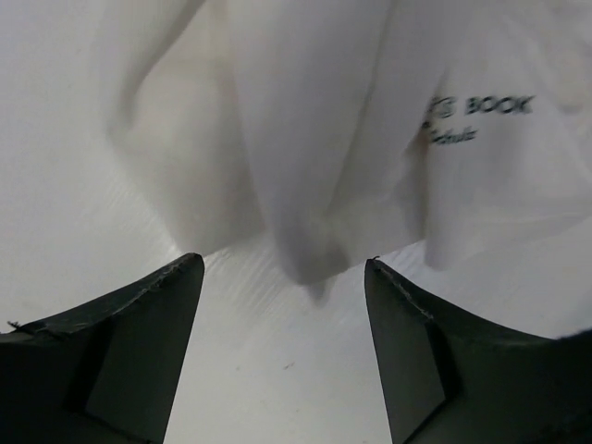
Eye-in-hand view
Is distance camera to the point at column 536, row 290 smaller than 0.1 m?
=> no
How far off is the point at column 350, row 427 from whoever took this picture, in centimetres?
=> about 23.0 cm
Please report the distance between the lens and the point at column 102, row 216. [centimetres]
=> about 19.2 cm
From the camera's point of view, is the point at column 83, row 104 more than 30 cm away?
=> no
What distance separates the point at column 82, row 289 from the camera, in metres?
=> about 0.204 m
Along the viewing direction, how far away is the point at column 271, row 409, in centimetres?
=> about 22.6 cm
